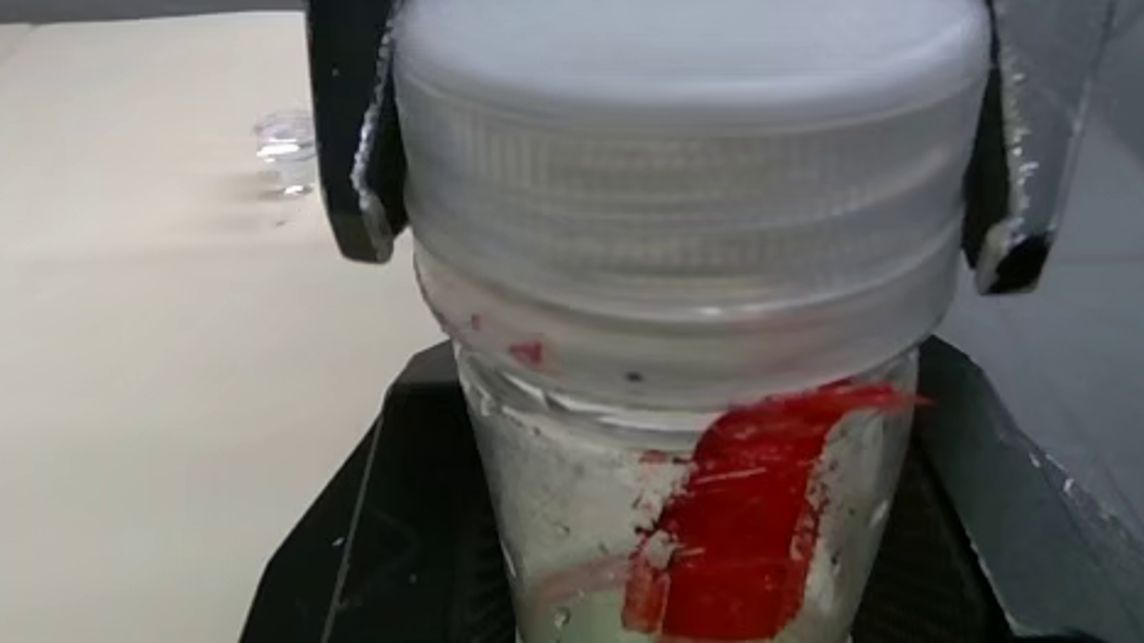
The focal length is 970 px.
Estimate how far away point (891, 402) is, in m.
0.061
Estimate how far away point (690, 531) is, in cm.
6.0
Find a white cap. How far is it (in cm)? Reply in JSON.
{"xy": [693, 130], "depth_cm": 5.1}
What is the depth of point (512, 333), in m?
0.058
